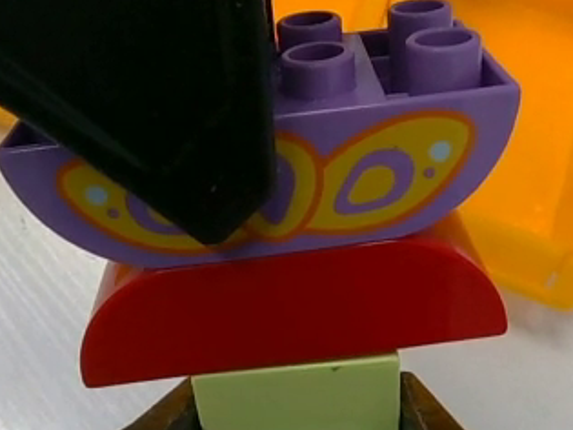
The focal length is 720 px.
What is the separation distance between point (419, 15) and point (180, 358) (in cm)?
5.9

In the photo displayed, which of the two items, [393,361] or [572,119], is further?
[572,119]

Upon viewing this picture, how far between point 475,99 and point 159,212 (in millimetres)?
39

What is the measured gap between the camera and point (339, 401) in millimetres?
115

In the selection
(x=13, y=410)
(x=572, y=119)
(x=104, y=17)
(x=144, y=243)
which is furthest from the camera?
(x=572, y=119)

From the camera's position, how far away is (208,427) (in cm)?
11.7

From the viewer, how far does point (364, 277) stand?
0.098 m

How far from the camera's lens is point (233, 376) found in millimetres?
111

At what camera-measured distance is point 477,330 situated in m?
0.102

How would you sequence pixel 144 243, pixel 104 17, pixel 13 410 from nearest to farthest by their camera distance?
pixel 104 17 < pixel 144 243 < pixel 13 410

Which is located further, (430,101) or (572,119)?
(572,119)

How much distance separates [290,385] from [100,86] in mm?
57

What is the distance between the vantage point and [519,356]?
322 millimetres

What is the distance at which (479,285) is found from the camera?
3.91 inches

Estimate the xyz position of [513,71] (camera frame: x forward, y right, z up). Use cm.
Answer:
(37.6, 11.9, 7.4)

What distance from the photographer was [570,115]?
1.202 ft

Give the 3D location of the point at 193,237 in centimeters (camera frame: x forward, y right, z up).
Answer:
(8.8, -1.1, -0.3)

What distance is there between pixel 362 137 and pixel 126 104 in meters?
0.028

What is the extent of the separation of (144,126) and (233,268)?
0.026 metres

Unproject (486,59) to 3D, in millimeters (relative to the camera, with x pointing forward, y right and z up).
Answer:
(90, 25, 19)

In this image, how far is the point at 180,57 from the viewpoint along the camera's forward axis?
0.248ft

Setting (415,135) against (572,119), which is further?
(572,119)
